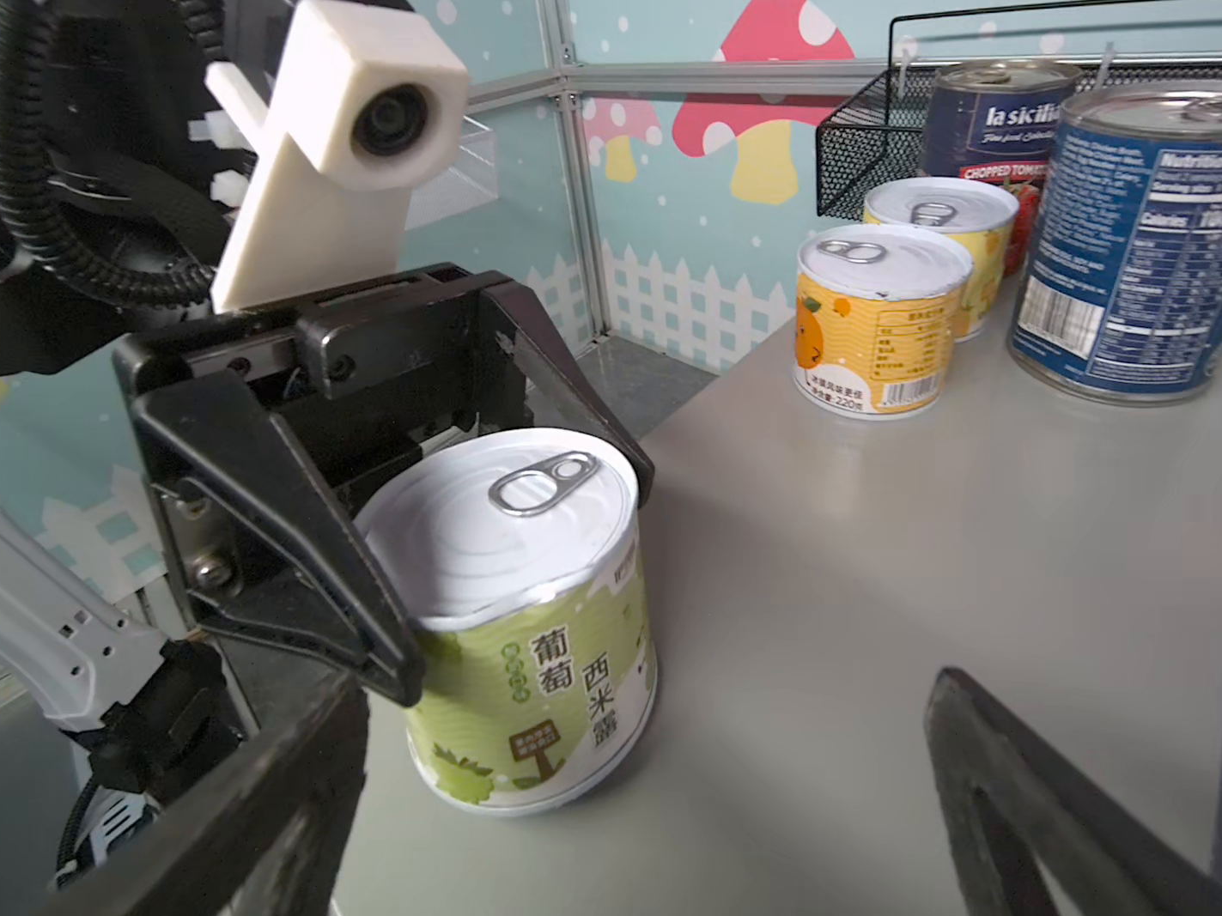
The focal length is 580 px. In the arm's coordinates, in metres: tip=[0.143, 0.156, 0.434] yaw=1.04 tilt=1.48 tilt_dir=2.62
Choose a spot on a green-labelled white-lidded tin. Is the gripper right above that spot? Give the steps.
Green-labelled white-lidded tin: at (541, 631)
Spot straight below the gripper: (672, 911)
Offset right in the image ≈ -0.022 m
Offset up in the image ≈ 0.025 m
Image right, in the arm's axes = (cos(yaw), sin(yaw)) = (cos(1.04), sin(1.04)) = (0.506, 0.862)
Image up, in the arm's axes = (-sin(yaw), cos(yaw)) = (-0.862, 0.506)
Move = offset right * image right + offset up * image up = -0.022 * (0.506, 0.862) + 0.025 * (-0.862, 0.506) = (-0.033, -0.006) m
New position = tip + move = (0.143, 0.156) + (-0.033, -0.006) = (0.110, 0.150) m
Length of the move = sqrt((-0.033)^2 + (-0.006)^2) = 0.034 m
Lined up (within 0.02 m)? 0.034 >= 0.02, so no
